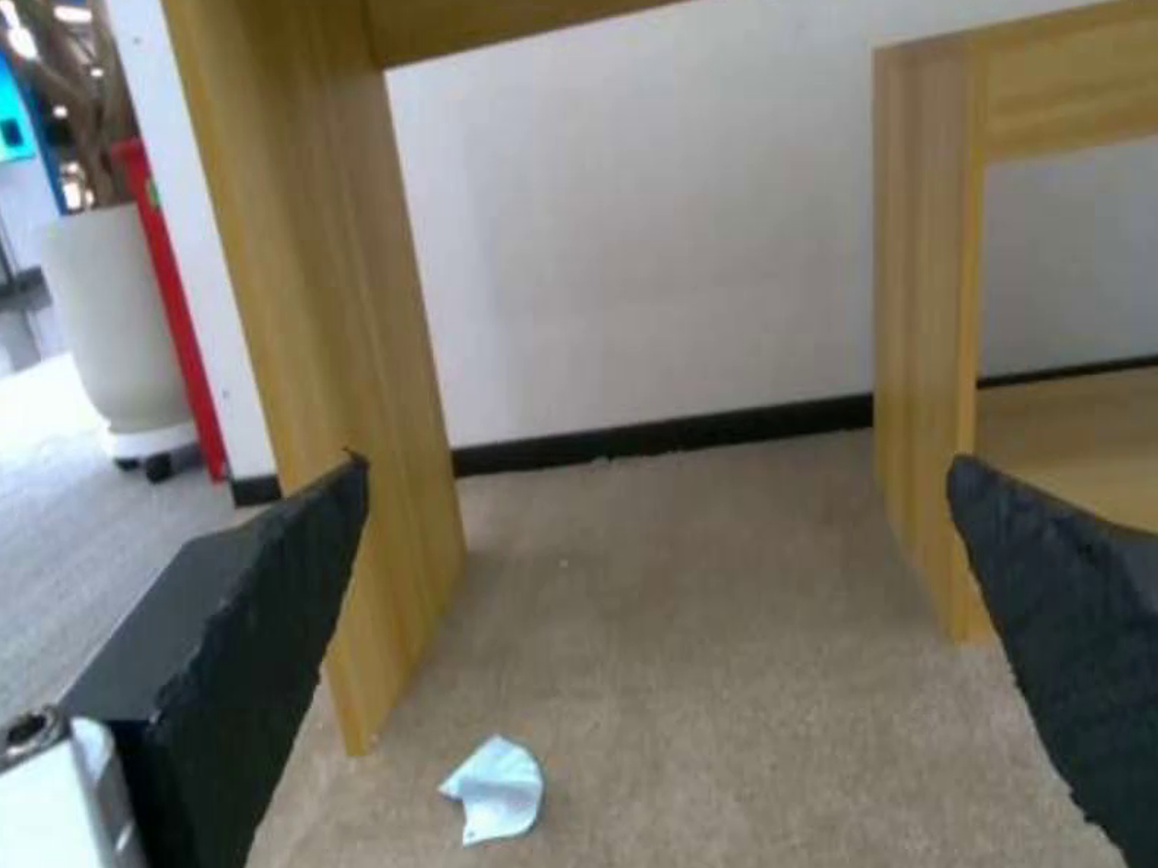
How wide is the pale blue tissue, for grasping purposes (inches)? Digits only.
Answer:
3.3
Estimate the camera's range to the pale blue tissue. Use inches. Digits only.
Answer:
28.0
